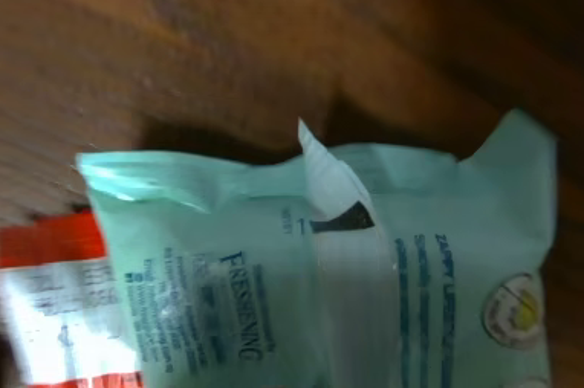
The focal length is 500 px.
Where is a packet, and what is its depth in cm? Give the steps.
Pixel: (329, 278)
Endpoints: (131, 333), (542, 327)
Apparent size = √((542 - 131)² + (333 - 327)²) = 411 px
True size ≈ 6.8 cm
Distance from the camera = focal length × true size / apparent size = 500 × 6.8 / 411 = 8.3 cm
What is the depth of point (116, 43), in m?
0.101
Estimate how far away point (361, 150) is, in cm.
8.9
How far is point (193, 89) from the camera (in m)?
0.102
